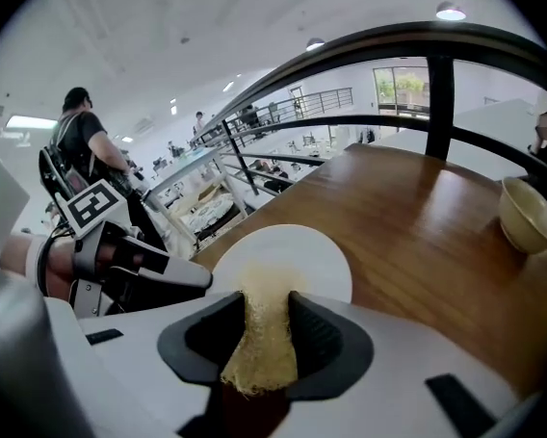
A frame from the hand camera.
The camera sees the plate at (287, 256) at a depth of 0.162m.
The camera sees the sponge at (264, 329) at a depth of 0.097m.
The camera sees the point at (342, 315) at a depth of 0.067m.
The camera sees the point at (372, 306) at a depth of 0.102m.
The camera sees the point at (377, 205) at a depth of 0.176m.
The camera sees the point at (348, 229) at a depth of 0.167m.
